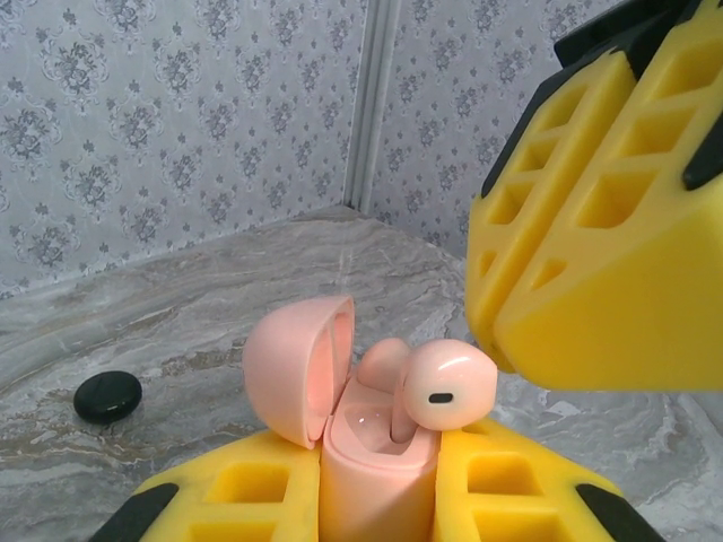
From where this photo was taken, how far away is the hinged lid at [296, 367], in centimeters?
Approximately 6.7cm.
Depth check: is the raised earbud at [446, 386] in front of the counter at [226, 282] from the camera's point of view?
Yes.
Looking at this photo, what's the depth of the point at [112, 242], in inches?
Approximately 21.9in.
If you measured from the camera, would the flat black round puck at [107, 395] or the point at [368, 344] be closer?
The flat black round puck at [107, 395].
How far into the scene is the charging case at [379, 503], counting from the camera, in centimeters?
Approximately 6.7cm.
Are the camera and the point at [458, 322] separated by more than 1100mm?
No.
